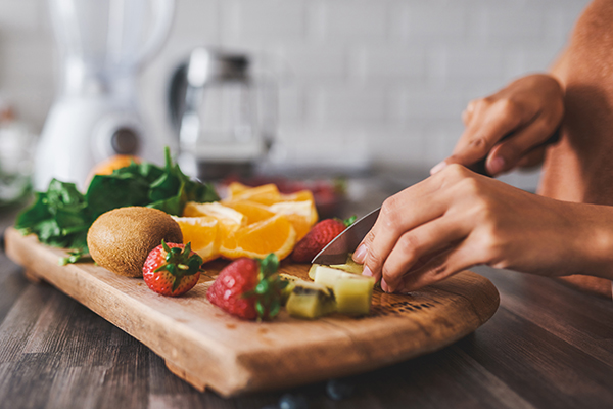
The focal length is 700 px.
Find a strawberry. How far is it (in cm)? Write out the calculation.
Position in the image: (248, 288)
Edges: (206, 296), (286, 282)
Span in the image = sqrt((286 - 206)**2 + (296 - 282)**2) = 81 px
Physical span ~ 4.7 cm
Distance from the camera = focal length * physical span / span in the image = 700 * 4.7 / 81 = 40.6 cm
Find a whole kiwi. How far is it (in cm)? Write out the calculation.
Position in the image: (130, 237)
Edges: (90, 252), (176, 222)
Span in the image = sqrt((176 - 90)**2 + (252 - 222)**2) = 91 px
Physical span ~ 6.3 cm
Distance from the camera = focal length * physical span / span in the image = 700 * 6.3 / 91 = 48.5 cm
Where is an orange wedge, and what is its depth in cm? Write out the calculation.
Position in the image: (261, 239)
Edges: (220, 248), (295, 231)
Span in the image = sqrt((295 - 220)**2 + (248 - 231)**2) = 77 px
Physical span ~ 5.9 cm
Distance from the camera = focal length * physical span / span in the image = 700 * 5.9 / 77 = 53.6 cm
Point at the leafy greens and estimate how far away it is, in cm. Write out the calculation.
Position in the image: (105, 195)
Edges: (15, 226), (211, 185)
Span in the image = sqrt((211 - 15)**2 + (226 - 185)**2) = 200 px
Physical span ~ 16.6 cm
Distance from the camera = focal length * physical span / span in the image = 700 * 16.6 / 200 = 58.1 cm
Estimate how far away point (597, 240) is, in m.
0.416
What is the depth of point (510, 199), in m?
0.405
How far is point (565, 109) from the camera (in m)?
0.614
